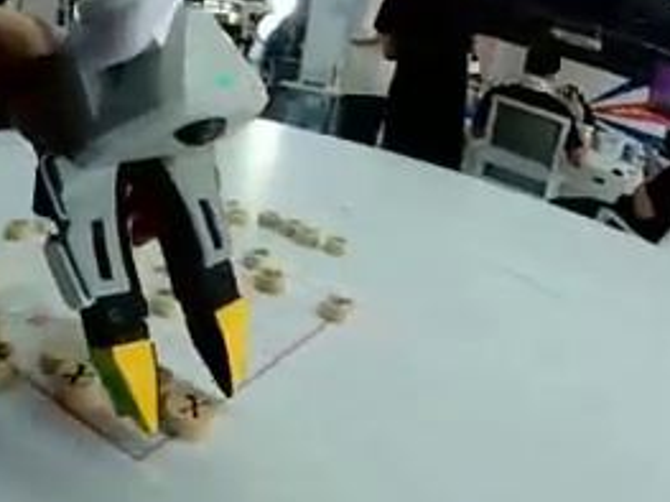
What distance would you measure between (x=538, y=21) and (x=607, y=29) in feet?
2.29

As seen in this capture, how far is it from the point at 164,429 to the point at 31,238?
0.28m

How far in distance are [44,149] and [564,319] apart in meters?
0.48

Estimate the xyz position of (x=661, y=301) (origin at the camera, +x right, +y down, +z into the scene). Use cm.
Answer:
(46.1, 5.7, 65.1)

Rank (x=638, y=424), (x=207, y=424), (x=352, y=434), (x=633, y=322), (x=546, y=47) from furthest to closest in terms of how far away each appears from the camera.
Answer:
(x=546, y=47)
(x=633, y=322)
(x=638, y=424)
(x=352, y=434)
(x=207, y=424)

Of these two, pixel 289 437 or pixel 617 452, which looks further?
pixel 617 452

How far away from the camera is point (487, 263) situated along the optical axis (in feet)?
2.00

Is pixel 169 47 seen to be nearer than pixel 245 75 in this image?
Yes

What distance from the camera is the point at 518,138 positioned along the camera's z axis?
2.67 meters

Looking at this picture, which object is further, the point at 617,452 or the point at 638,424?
the point at 638,424

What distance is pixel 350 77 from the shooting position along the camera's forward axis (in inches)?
169.89

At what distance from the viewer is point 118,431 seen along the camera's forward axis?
23.6 centimetres

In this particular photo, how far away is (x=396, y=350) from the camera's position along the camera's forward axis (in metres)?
0.38

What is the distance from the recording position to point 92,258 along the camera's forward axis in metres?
0.21

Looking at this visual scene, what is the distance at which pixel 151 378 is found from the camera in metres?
0.22

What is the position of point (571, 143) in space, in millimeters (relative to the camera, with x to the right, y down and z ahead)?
(1254, -568, 2591)

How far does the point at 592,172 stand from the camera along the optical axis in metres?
2.78

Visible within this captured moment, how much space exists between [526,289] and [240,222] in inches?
12.43

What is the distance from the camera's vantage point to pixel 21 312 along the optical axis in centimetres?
31.4

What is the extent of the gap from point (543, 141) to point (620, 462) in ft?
8.45

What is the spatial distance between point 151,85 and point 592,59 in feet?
17.39

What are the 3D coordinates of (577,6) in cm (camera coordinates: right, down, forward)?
(237.4, -230.7, 435.5)

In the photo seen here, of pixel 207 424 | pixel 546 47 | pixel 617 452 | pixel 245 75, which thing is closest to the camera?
pixel 245 75
